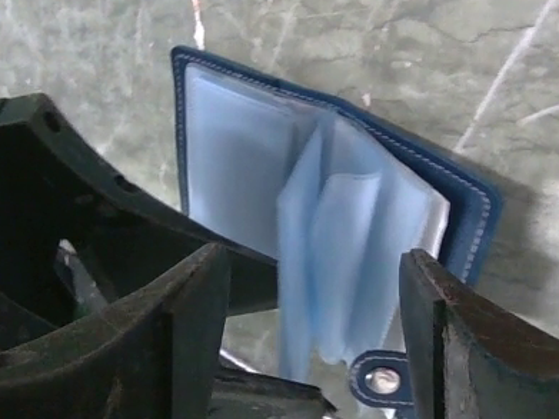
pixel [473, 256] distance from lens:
0.19 m.
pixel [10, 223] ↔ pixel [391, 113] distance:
0.13 m.
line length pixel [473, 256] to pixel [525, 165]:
0.04 m.
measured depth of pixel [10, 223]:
0.18 m.
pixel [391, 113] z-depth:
0.19 m.
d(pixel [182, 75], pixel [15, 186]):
0.09 m.
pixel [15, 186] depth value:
0.19 m.
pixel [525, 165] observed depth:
0.17 m.
